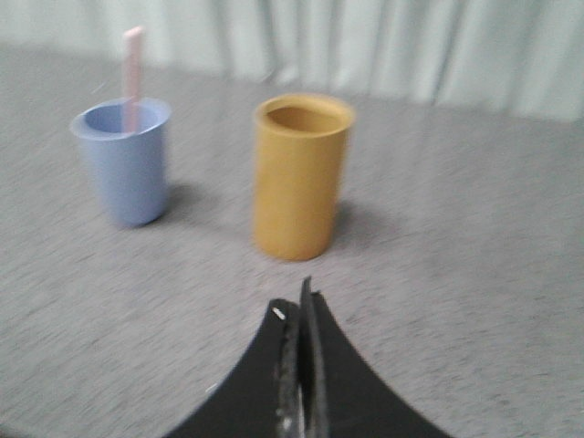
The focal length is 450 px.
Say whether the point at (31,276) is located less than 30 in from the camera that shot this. yes
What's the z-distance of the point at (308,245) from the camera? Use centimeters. 41.4 cm
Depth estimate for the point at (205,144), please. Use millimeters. 612 mm
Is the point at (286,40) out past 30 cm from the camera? yes
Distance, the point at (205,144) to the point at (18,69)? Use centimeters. 44.4 cm
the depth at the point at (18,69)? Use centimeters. 80.5 cm
